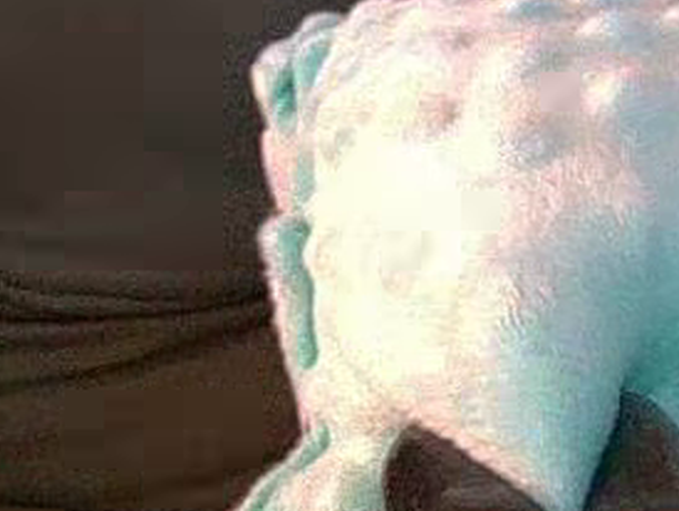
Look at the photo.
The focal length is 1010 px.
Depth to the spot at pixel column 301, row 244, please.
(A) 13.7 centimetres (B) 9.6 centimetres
A
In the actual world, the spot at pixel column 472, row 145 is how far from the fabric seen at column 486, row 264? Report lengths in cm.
2.4 centimetres
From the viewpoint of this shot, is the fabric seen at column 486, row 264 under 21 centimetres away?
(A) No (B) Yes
B
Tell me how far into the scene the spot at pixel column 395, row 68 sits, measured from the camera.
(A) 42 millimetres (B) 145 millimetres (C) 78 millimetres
B
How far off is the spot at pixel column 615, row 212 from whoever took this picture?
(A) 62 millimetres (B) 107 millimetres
B
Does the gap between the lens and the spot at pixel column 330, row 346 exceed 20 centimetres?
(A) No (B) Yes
A
